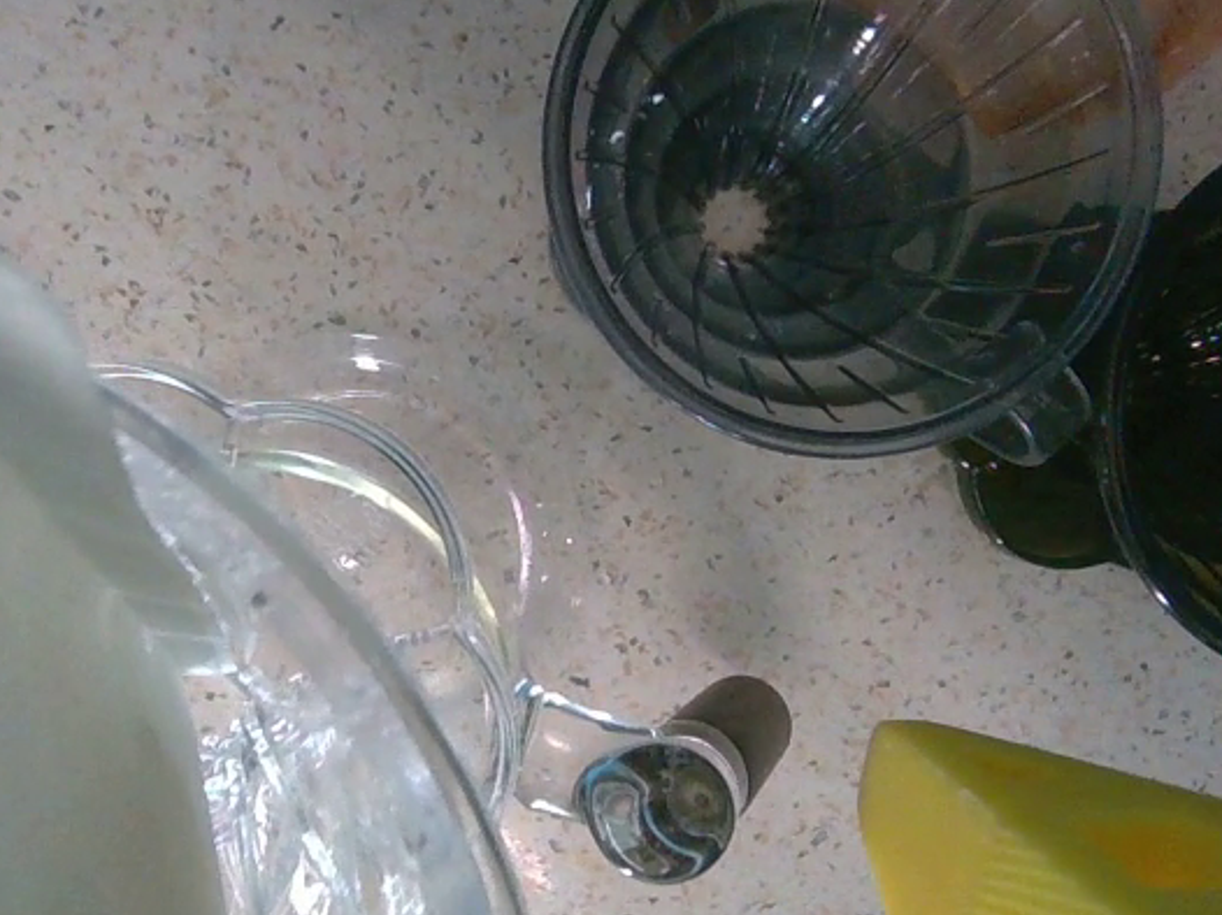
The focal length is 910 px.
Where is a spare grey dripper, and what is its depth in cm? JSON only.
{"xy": [844, 168], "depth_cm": 20.8}
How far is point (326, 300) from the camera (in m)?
0.237
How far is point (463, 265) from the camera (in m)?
0.237
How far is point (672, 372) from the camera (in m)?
0.158
